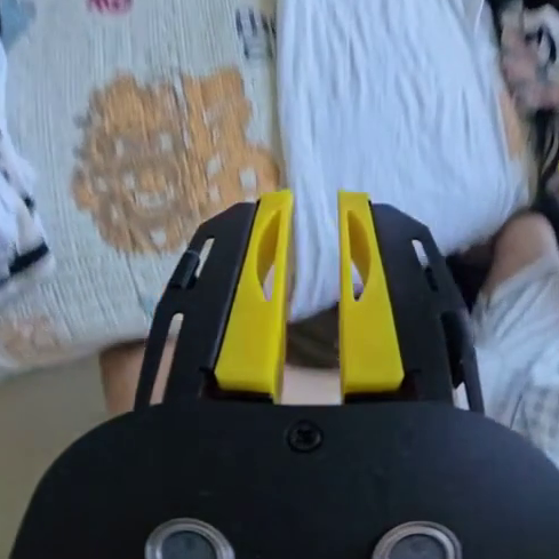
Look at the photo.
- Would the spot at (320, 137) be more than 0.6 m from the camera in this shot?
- Nope
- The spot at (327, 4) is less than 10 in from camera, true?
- Nope
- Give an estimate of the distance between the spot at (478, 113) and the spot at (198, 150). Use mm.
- 726 mm
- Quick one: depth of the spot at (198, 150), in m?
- 0.366 m
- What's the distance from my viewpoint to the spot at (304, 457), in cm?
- 5.4 cm
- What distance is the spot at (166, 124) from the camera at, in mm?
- 343 mm
